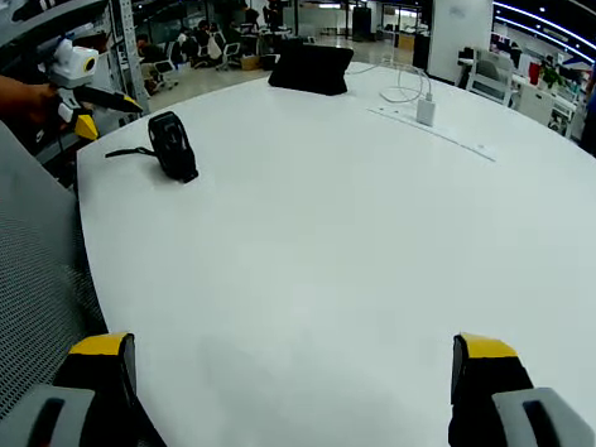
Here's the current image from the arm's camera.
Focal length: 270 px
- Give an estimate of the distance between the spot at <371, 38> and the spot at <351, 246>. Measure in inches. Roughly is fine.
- 262 in.
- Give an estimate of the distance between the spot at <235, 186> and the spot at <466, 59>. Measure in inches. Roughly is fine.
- 139 in.
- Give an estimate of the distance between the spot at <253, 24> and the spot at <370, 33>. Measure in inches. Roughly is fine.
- 107 in.
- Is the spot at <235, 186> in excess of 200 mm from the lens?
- Yep.
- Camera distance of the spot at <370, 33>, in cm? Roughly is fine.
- 495 cm.
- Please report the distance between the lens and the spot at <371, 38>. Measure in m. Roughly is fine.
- 5.01 m.
